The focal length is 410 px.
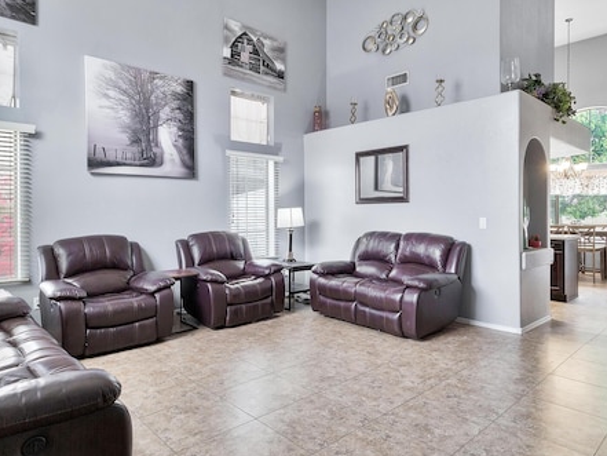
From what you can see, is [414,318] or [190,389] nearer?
[190,389]

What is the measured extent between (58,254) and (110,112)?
63.8 inches

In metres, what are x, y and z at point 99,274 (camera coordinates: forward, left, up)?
(4.17, 2.02, -0.46)

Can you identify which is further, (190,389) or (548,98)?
(548,98)

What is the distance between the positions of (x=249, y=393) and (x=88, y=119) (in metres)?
3.35

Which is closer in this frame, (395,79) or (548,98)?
(548,98)

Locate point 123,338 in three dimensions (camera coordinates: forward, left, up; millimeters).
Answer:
(3853, 1652, -1012)

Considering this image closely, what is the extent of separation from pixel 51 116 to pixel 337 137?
362 centimetres

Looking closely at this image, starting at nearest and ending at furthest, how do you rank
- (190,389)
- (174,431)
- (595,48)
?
(174,431), (190,389), (595,48)

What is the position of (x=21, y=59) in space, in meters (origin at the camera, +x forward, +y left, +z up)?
(4.04, 2.71, 1.62)

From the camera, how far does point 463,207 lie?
15.7ft

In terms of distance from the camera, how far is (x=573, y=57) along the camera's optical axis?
8853 millimetres

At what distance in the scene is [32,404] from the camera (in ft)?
4.68

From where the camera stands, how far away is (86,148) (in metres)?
4.44

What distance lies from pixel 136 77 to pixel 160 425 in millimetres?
3819

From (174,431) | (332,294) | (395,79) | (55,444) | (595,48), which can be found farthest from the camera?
(595,48)

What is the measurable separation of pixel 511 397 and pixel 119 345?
328 centimetres

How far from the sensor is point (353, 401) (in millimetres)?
2783

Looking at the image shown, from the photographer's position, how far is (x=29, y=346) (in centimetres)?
243

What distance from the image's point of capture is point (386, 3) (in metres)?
6.04

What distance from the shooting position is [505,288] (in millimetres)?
4420

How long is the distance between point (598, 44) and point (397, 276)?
7713 mm

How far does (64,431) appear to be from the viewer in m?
1.47
